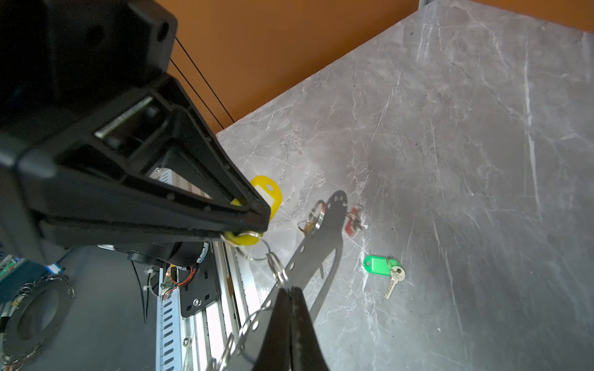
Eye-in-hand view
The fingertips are 9.0in off the tabletop.
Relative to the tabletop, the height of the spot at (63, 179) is 12.0in.
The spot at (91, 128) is 12.1in above the tabletop.
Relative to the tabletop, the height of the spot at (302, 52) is 1.7in.
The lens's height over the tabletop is 13.0in.
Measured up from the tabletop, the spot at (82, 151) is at 12.0in.
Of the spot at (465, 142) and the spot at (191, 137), the spot at (191, 137) is higher.
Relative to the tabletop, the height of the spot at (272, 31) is 4.7in.
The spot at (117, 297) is 0.0in above the tabletop.
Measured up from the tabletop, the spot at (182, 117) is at 11.1in.
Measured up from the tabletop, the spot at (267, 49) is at 3.6in.
